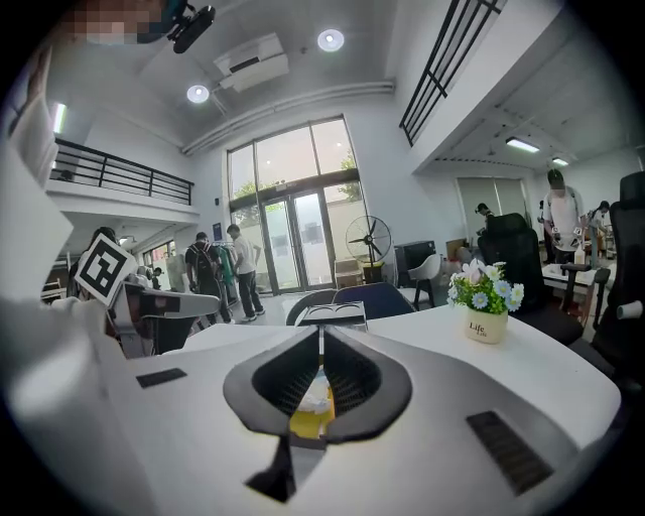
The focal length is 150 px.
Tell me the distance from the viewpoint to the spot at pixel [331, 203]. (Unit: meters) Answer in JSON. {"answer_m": 3.451}
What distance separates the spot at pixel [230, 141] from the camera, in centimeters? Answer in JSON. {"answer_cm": 334.6}
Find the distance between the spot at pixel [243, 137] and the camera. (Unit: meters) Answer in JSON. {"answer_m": 3.377}
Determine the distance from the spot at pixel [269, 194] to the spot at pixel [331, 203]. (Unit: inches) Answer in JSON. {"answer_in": 62.2}
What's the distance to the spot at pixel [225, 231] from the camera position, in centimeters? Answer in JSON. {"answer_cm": 342.8}
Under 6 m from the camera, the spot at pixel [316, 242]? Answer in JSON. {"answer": true}
